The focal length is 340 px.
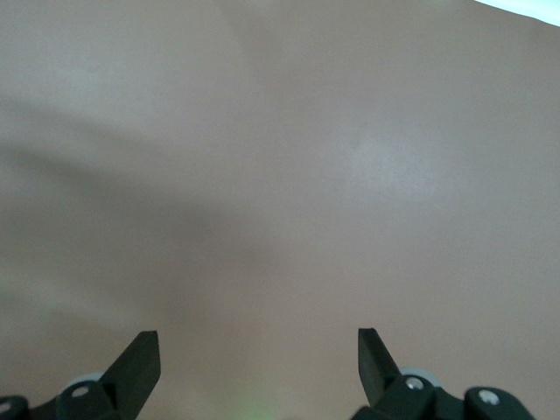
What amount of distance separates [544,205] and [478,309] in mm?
244

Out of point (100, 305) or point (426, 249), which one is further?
point (100, 305)

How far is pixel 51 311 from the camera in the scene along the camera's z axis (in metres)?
0.75

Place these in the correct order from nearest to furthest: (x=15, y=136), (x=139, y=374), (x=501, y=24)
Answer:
(x=139, y=374), (x=501, y=24), (x=15, y=136)

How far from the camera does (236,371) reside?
735 millimetres

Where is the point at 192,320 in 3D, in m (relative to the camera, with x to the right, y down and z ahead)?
(-0.195, 0.237, 0.730)

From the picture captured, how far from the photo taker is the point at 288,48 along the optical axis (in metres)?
0.67

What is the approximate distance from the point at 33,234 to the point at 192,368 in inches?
17.91

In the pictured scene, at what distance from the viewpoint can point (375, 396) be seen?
0.12 m

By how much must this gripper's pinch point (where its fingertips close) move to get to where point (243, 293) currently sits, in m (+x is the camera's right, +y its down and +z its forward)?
(-0.071, 0.114, 0.554)

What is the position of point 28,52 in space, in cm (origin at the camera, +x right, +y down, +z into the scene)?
(-52.6, -32.9, 69.7)

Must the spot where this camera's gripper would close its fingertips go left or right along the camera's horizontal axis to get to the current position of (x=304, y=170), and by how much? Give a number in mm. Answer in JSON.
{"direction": "right", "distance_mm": 55}

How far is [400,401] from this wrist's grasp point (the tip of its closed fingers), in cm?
7.8

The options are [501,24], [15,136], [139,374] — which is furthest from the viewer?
[15,136]

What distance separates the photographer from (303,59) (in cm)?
66.5

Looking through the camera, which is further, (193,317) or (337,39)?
(193,317)

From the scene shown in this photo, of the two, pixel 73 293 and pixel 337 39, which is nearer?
pixel 337 39

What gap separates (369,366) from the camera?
5.19 inches

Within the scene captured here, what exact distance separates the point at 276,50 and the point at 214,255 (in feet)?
1.42

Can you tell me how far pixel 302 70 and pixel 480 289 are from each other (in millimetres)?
571

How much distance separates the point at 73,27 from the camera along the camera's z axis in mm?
685

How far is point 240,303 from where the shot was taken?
2.363 ft

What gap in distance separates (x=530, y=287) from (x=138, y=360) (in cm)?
79.0

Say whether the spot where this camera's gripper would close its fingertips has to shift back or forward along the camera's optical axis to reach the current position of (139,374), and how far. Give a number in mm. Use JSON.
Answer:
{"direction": "back", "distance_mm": 35}

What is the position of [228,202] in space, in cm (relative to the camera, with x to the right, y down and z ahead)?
(-11.0, -1.8, 70.2)

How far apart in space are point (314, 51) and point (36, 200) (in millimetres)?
667

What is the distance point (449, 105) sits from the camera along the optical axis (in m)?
0.66
